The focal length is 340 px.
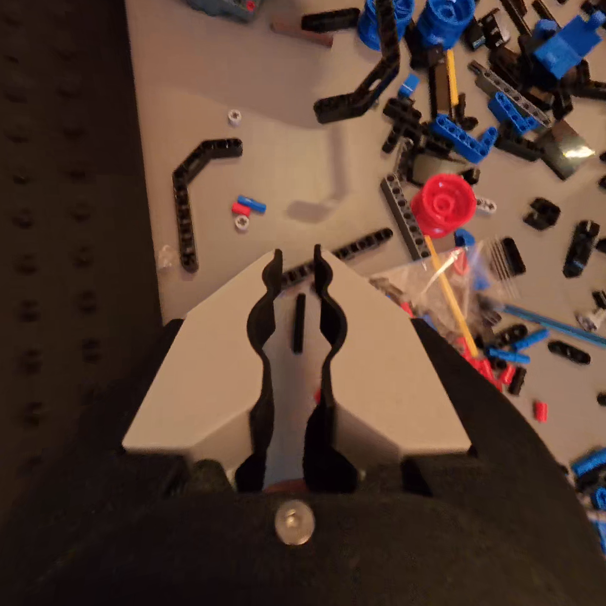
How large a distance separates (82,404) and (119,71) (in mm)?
170

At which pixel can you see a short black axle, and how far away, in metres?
(299, 323), 0.179 metres

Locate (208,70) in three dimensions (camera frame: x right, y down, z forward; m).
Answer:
(-0.056, -0.139, 0.197)

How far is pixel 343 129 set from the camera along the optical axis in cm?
20.4

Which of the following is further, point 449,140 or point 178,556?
point 449,140

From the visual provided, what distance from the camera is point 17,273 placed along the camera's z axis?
0.491 feet

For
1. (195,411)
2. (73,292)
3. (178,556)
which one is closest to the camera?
(178,556)

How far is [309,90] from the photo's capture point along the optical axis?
20.4cm

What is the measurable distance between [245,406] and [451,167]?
19.9 centimetres

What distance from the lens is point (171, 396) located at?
2.87 inches

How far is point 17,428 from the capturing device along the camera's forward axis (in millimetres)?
142

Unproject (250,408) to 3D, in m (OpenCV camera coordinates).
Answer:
(-0.011, 0.021, 0.071)

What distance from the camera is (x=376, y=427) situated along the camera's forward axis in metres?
0.068

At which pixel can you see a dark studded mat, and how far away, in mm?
[23,186], 155 mm

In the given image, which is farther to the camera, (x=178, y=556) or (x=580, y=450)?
(x=580, y=450)

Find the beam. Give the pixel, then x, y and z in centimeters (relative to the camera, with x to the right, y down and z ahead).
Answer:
[390,39], at (3.8, -11.4, 14.1)

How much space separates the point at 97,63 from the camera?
0.556ft

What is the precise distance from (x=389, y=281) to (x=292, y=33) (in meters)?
0.166

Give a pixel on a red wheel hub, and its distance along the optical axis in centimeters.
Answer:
[443, 204], 19.3 centimeters

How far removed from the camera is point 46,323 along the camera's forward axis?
0.149 meters
